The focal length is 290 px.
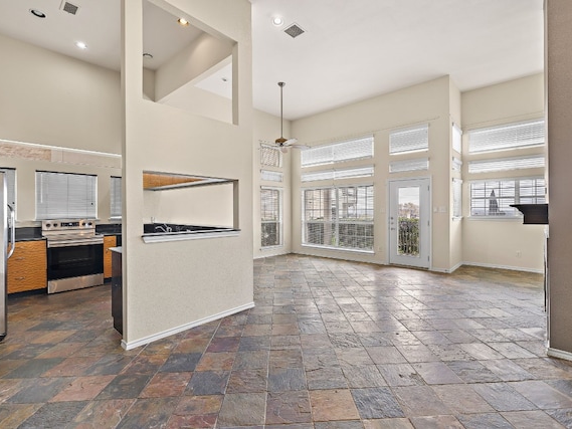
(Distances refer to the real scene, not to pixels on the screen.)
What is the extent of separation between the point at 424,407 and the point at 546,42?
3104 millimetres

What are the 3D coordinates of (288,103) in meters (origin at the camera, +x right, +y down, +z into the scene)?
(0.07, -2.72, 7.08)

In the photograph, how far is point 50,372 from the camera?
2337mm

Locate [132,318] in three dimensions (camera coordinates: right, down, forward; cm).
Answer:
(-142, 97, 274)

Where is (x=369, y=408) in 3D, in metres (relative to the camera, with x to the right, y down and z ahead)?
(0.54, 1.24, 1.82)

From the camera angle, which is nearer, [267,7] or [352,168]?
[267,7]

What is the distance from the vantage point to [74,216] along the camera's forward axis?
16.3 ft

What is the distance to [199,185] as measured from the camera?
460 centimetres

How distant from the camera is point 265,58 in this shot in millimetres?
4997

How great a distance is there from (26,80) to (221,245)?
4067mm

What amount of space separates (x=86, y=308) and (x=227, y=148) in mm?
2707

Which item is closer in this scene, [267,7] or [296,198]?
[267,7]

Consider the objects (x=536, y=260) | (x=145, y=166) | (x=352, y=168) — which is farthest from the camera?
(x=352, y=168)

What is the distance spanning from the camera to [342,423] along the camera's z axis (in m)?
1.70

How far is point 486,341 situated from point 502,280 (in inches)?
111

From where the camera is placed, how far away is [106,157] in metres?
5.29

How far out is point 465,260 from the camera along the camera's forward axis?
6.27 m

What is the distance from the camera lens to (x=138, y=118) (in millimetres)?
2775

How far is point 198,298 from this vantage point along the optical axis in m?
3.22

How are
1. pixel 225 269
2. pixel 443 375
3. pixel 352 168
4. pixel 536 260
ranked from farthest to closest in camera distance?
pixel 352 168, pixel 536 260, pixel 225 269, pixel 443 375

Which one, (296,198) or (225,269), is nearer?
(225,269)

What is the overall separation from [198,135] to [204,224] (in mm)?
3351

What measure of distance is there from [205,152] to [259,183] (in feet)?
13.4
